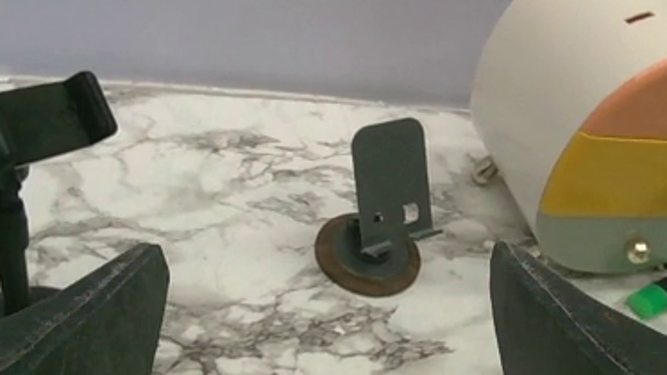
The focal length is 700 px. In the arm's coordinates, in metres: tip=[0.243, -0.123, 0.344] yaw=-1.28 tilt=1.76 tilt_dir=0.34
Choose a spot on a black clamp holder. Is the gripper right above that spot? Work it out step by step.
Black clamp holder: pixel (367, 252)
Going straight down, the gripper lands: below the picture
Gap right in the picture: about 0.078 m
Gap up in the picture: about 0.291 m
Picture right, in the arm's axes = (cos(yaw), sin(yaw)) = (cos(-1.28), sin(-1.28)) = (0.287, -0.958)
Picture up, in the arm's axes = (-sin(yaw), cos(yaw)) = (0.958, 0.287)
Move = gap right * picture right + gap up * picture up = 0.078 * (0.287, -0.958) + 0.291 * (0.958, 0.287) = (0.301, 0.009) m
Target = tip + move = (0.243, -0.123) + (0.301, 0.009) = (0.544, -0.114) m
Length of the move = sqrt(0.301^2 + 0.009^2) = 0.301 m
Lined up (within 0.02 m)? 0.301 >= 0.02, so no
